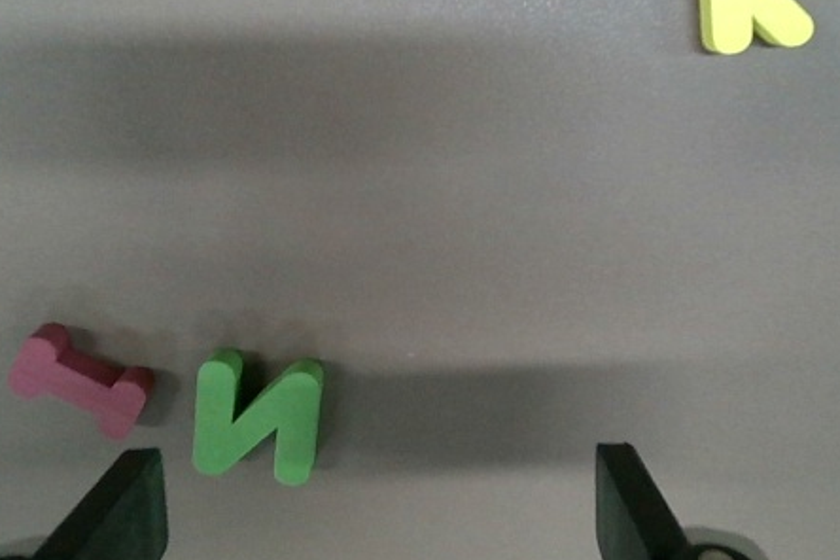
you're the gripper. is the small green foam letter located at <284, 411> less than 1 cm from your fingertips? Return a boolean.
false

